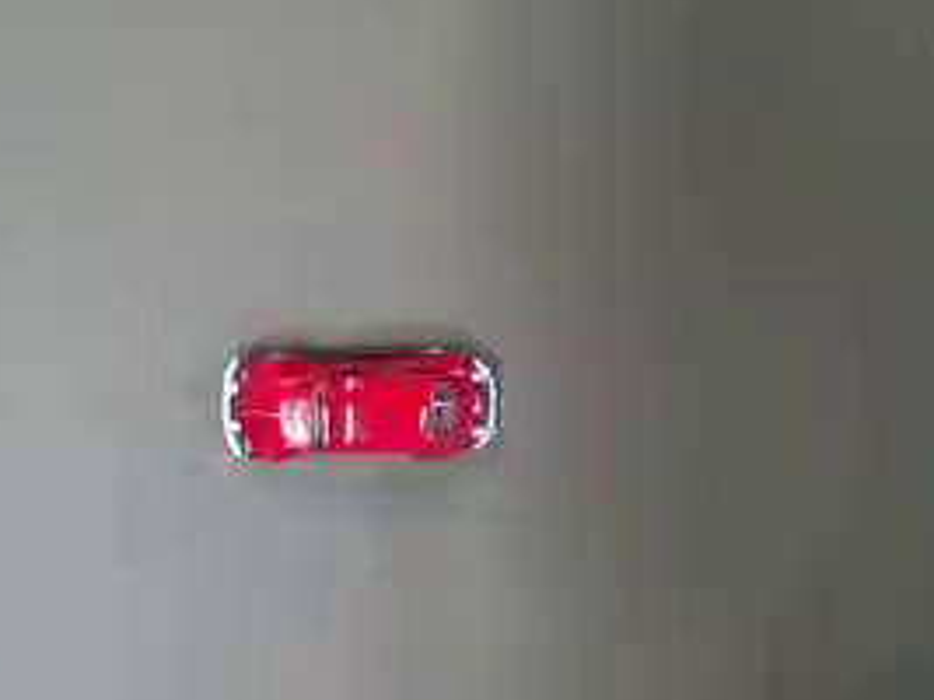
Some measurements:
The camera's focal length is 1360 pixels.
[request] For a 5.9 centimeters opening, is the red toy car narrow enough?
[reply] Yes.
[request] In this picture, how far from the camera is the red toy car? Use centimeters.
[reply] 57.6 centimeters.
[request] Roughly how long would you say the red toy car is? Use centimeters.
[reply] 11.7 centimeters.
